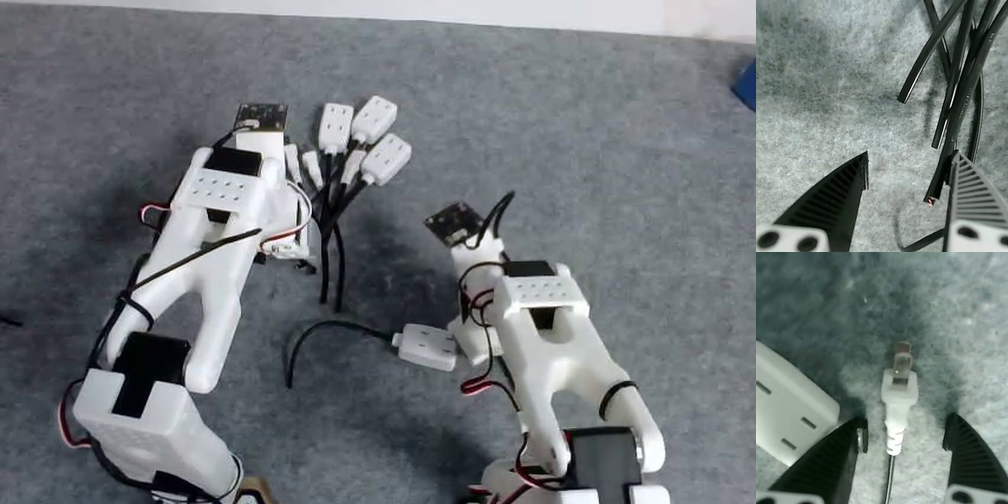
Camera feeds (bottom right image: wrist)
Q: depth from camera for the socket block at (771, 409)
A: Approx. 95 millimeters
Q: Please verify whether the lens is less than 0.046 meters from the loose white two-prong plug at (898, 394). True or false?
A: False
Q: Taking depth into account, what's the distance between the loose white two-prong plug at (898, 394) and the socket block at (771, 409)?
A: Approx. 51 millimeters
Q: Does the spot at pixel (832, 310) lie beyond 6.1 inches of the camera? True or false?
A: False
